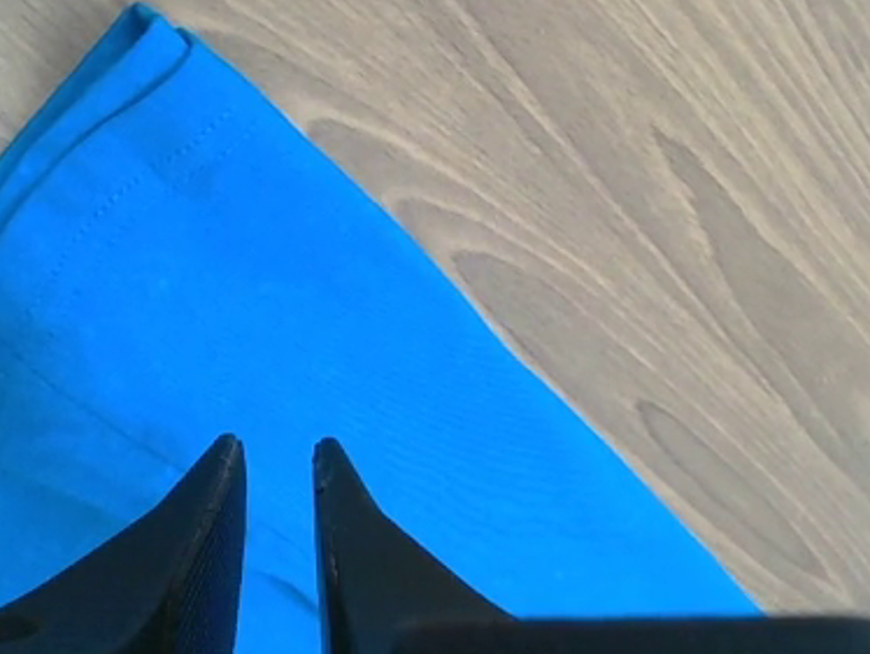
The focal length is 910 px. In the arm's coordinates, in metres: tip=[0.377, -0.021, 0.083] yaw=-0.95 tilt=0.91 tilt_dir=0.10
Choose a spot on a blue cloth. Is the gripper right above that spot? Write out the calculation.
Blue cloth: at (159, 280)
Where the gripper would land: (129, 399)
Gap right in the picture ≈ 0.008 m
Gap up in the picture ≈ 0.026 m
Picture right, in the arm's axes = (cos(yaw), sin(yaw)) = (cos(-0.95), sin(-0.95)) = (0.582, -0.813)
Picture up, in the arm's axes = (-sin(yaw), cos(yaw)) = (0.813, 0.582)
Move = gap right × picture right + gap up × picture up = 0.008 × (0.582, -0.813) + 0.026 × (0.813, 0.582) = (0.026, 0.009) m
New position = tip + move = (0.377, -0.021) + (0.026, 0.009) = (0.403, -0.012) m
Length of the move = √(0.026² + 0.009²) = 0.028 m
Lined up (within 0.02 m)? 0.028 ≥ 0.02, so no
